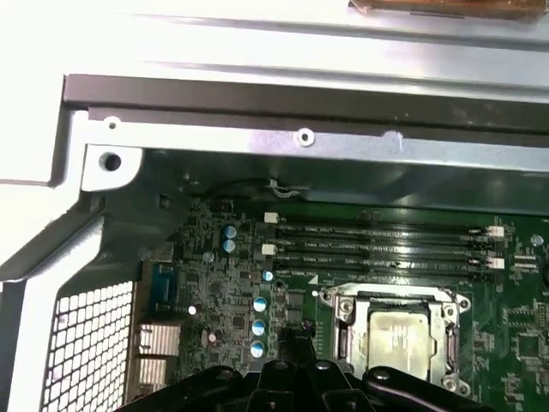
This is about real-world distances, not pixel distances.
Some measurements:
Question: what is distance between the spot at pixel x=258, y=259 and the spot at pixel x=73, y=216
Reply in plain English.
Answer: Straight line: 15.2 centimeters.

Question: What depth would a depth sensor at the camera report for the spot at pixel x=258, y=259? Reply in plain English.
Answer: I'd estimate 23.3 centimeters.

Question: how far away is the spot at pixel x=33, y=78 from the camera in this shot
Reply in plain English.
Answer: That's 8.7 centimeters.

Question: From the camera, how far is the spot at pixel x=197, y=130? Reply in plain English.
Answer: Roughly 8.8 centimeters from the viewpoint.

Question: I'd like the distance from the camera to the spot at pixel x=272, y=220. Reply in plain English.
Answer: Roughly 21.8 centimeters from the viewpoint.

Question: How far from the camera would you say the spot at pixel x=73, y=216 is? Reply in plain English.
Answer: The camera is 9.2 centimeters from the spot at pixel x=73, y=216.

